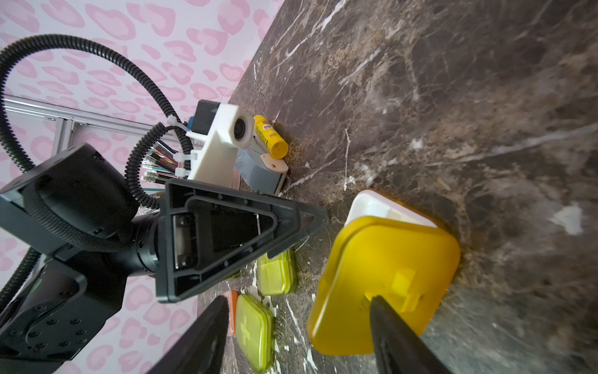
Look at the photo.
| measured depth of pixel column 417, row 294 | 11 cm. |
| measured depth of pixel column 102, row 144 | 69 cm. |
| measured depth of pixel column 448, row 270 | 11 cm. |
